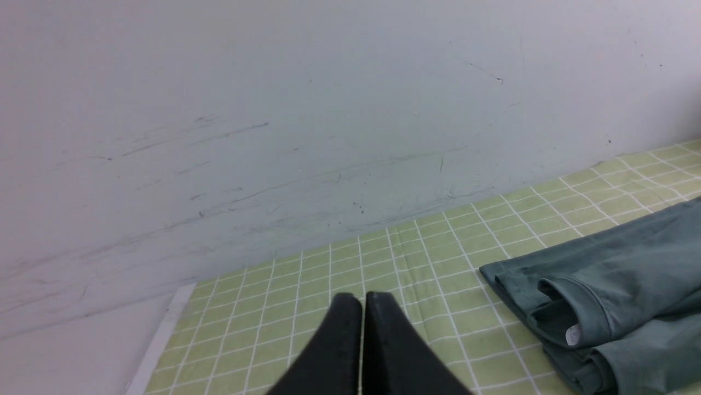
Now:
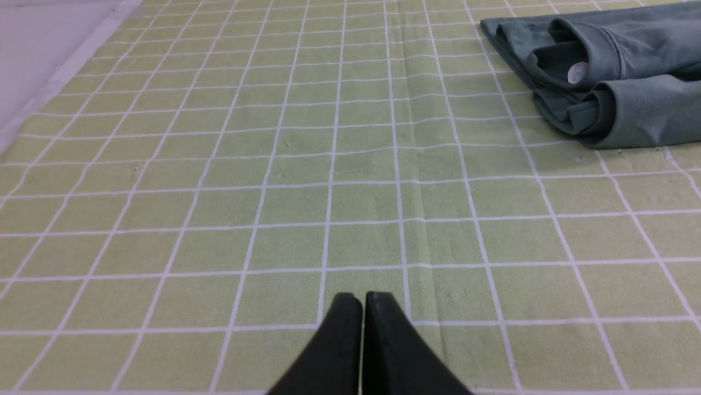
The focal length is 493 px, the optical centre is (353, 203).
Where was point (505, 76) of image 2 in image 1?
[514, 328]
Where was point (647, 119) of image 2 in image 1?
[647, 378]
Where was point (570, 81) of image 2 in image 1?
[570, 343]
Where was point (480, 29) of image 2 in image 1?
[480, 276]
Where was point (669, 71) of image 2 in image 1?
[653, 316]
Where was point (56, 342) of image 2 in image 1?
out of view
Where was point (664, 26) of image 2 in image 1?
[635, 266]
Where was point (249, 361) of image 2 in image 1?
out of view
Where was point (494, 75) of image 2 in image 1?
[504, 329]
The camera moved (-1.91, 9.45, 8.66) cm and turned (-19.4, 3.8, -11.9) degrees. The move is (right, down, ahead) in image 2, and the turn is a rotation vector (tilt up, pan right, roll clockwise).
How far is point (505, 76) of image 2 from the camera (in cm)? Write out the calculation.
Match in image 1: (514, 328)
Lens distortion: small
With the camera's turn undone = (514, 328) rotated by (19.4, -3.8, 11.9) degrees = (463, 184)
Shift in y = 184 − 76 = 108 px
Pixels from centre = 184 − 203 = -19 px
Depth = (focal length × move down − pixels from centre × move ahead) / shift = (493 × 9.45 − (-19) × 8.66) / 108 = (4658.85 − (-164.54)) / 108 = 4823.39 / 108 = 44.7 cm
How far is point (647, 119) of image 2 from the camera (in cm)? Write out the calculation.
Match in image 1: (647, 378)
Lens distortion: small
With the camera's turn undone = (647, 378) rotated by (19.4, -3.8, 11.9) degrees = (564, 249)
Shift in y = 249 − 119 = 130 px
Pixels from centre = 249 − 203 = 46 px
Depth = (focal length × move down − pixels from centre × move ahead) / shift = (493 × 9.45 − 46 × 8.66) / 130 = (4658.85 − 398.36) / 130 = 4260.49 / 130 = 32.8 cm
